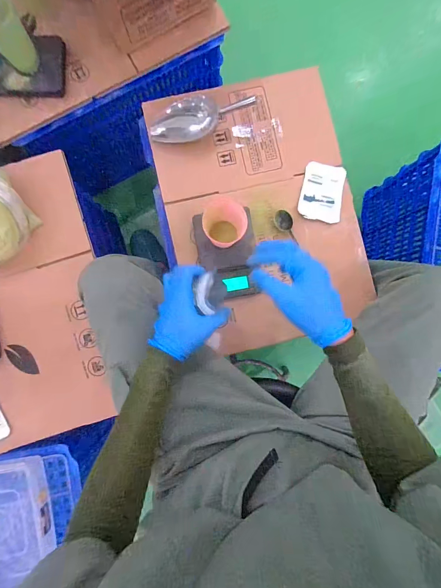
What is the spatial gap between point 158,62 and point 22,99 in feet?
1.048

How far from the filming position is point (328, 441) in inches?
19.18

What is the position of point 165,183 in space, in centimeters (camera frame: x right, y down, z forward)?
(-12.3, -24.6, 67.7)

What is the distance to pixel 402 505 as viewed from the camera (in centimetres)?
33.3

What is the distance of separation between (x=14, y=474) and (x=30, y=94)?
84.6 cm

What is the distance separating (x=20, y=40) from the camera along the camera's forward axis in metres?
0.610

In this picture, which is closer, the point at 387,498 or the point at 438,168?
the point at 387,498

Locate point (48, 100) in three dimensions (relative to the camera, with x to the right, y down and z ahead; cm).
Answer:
(-39.5, -44.4, 69.6)

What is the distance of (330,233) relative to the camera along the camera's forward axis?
0.694 m

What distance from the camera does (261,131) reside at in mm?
692

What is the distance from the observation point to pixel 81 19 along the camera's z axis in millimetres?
648

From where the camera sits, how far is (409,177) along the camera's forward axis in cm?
85.1

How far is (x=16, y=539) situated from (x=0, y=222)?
0.675 metres

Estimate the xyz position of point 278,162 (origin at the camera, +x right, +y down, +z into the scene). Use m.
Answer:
(0.132, -0.302, 0.694)

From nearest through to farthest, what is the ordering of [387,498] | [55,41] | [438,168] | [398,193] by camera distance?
[387,498] → [55,41] → [438,168] → [398,193]

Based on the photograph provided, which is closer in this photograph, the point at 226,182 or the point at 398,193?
the point at 226,182

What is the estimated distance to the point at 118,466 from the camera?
0.399 m

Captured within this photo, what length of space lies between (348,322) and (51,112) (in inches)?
30.99

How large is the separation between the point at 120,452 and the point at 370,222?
3.211 ft

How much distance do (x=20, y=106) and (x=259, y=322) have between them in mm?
727

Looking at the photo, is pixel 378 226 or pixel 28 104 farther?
pixel 378 226

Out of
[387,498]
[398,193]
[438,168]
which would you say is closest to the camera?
[387,498]

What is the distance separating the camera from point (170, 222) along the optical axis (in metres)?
0.681
